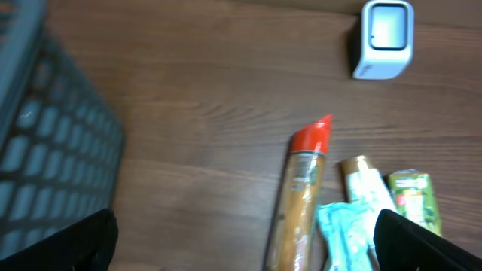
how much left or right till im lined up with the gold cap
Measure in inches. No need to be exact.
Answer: right by 7 inches
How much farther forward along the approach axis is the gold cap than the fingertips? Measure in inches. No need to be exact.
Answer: about 10 inches
